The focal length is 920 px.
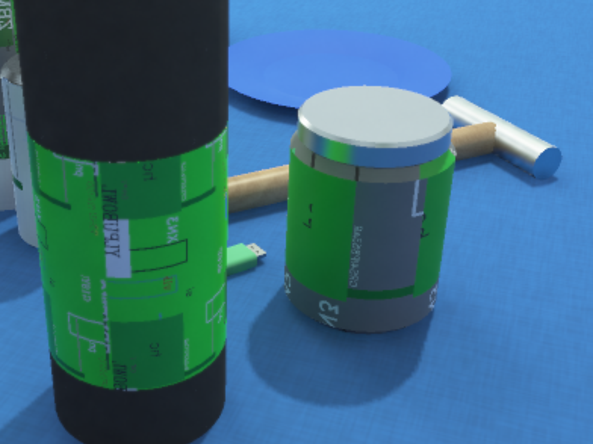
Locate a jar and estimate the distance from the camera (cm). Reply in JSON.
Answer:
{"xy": [368, 207], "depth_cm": 48.0}

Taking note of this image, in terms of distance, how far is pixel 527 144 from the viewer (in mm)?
702

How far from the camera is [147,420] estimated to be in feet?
1.387

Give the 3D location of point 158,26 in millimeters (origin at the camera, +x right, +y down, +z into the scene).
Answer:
(-51, -72, 333)

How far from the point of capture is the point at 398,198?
0.478 meters

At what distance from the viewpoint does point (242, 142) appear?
2.438 ft

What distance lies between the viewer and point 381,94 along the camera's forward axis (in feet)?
1.720

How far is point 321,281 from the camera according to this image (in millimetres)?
511

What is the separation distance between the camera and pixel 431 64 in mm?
882

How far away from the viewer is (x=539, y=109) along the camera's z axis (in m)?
0.826

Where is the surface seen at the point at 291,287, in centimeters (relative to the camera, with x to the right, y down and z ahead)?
(-0.3, 3.8, 53.5)

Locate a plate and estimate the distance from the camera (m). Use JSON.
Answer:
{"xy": [330, 65], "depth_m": 0.895}
